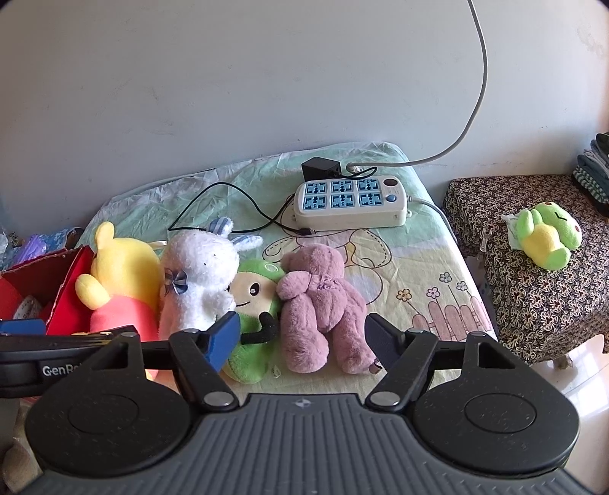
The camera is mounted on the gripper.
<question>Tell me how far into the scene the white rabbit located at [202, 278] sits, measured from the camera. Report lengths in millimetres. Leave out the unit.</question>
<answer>244</answer>
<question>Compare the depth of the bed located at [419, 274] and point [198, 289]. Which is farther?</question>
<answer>bed located at [419, 274]</answer>
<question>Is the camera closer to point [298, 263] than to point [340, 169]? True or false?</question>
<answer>True.</answer>
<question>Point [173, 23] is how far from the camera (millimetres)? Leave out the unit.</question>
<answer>386</answer>
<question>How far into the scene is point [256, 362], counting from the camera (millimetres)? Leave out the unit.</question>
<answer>245</answer>
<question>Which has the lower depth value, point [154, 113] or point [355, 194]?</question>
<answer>point [355, 194]</answer>
